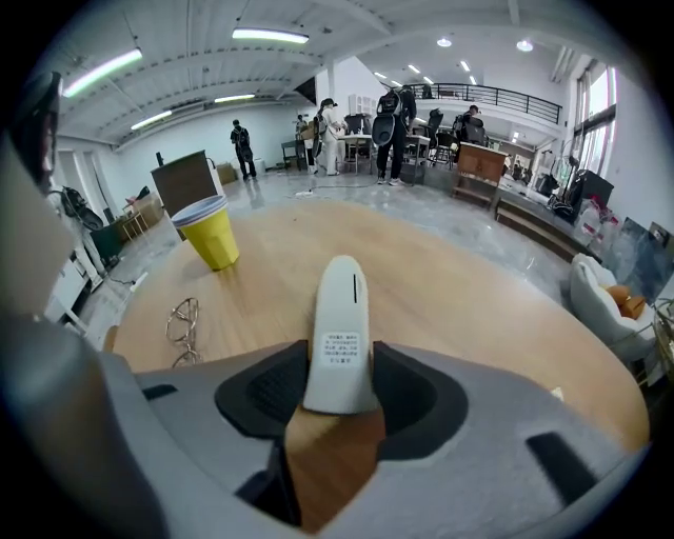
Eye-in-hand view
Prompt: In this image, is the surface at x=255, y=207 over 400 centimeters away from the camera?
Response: no

